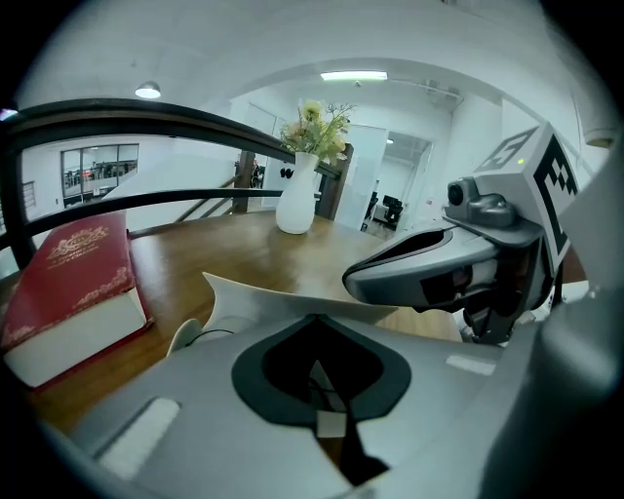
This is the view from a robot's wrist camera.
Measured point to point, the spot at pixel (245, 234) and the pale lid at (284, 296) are 24.0 centimeters apart.
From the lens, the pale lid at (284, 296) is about 11.8 centimeters away.
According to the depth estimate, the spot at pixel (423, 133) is 197.2 centimeters from the camera.
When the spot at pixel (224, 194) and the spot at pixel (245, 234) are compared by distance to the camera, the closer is the spot at pixel (245, 234).
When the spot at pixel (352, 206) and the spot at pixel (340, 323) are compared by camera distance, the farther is the spot at pixel (352, 206).
